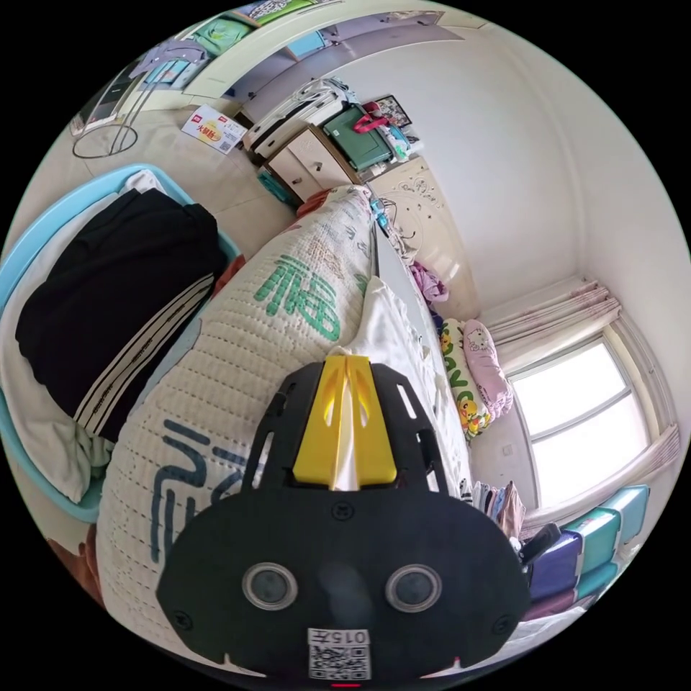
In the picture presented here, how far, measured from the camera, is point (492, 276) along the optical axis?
2.64m

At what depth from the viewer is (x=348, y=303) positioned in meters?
0.39

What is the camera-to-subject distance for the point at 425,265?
256.3cm

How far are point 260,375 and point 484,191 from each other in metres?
3.22

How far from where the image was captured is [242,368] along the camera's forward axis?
157 mm

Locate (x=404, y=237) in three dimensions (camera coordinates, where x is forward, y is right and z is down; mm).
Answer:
(2010, 628, -1274)

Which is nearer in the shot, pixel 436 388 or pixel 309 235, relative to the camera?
pixel 309 235

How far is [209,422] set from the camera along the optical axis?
119 mm

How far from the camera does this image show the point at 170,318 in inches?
13.30

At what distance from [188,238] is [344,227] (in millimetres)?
500

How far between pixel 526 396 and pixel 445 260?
2318mm

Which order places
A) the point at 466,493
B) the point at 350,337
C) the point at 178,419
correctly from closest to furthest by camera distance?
the point at 178,419 → the point at 350,337 → the point at 466,493

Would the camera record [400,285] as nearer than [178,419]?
No

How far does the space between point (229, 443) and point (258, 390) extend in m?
0.05

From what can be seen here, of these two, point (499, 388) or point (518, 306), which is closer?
point (499, 388)

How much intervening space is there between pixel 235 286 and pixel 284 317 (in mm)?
79

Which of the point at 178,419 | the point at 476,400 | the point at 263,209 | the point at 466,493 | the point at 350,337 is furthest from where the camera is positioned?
the point at 476,400

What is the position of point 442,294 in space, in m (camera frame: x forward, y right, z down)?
(2.495, 1.261, -0.774)

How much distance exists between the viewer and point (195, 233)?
13.87 inches

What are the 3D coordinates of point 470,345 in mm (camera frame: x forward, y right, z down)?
(2112, 1420, -64)

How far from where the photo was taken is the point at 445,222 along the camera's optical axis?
214.9 cm

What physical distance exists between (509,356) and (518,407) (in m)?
0.73

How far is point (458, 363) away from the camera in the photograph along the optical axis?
6.638ft
